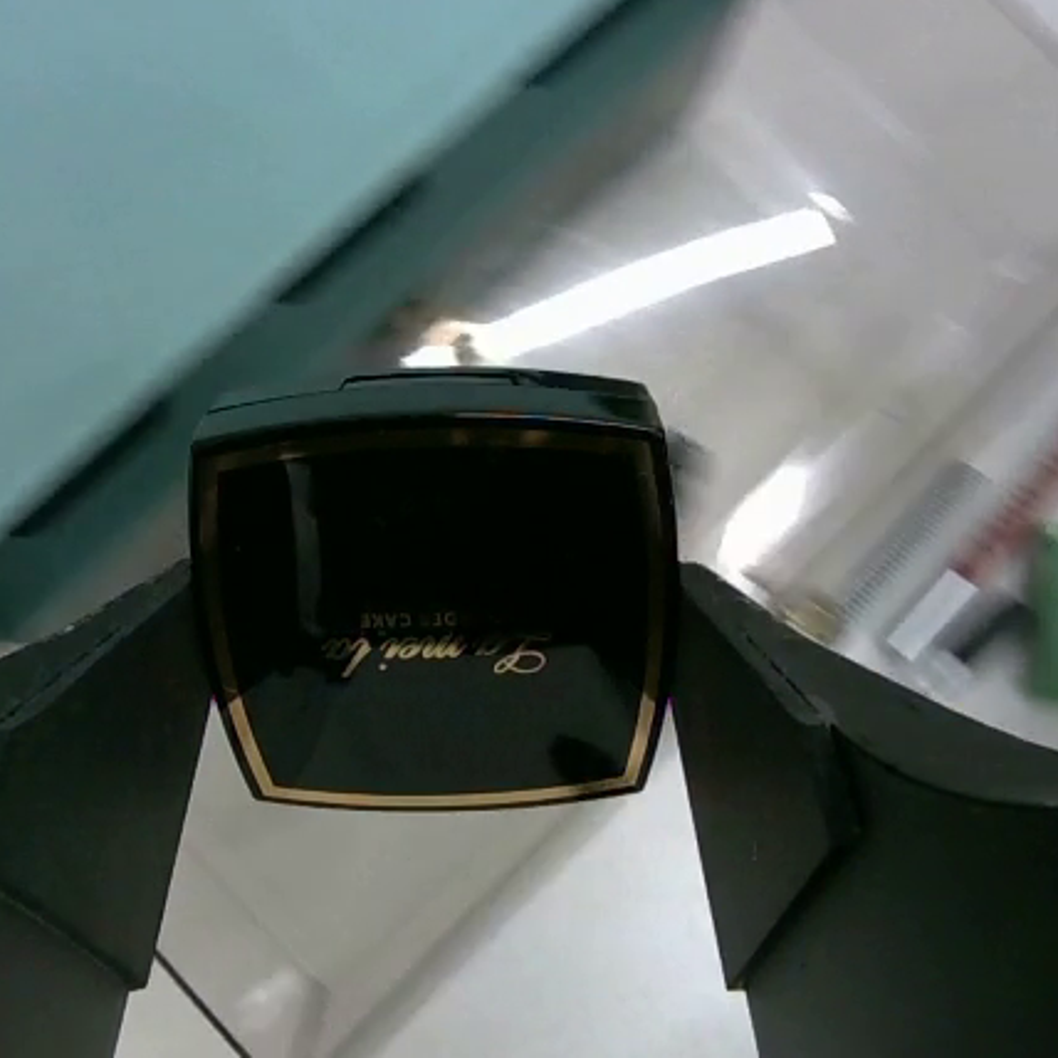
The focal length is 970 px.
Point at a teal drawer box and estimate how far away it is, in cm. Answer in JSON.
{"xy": [70, 156], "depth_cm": 22.9}
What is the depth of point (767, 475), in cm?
38.0
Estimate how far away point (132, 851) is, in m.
0.109
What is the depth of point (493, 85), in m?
0.230
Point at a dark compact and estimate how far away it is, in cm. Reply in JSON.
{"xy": [436, 550], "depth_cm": 12.8}
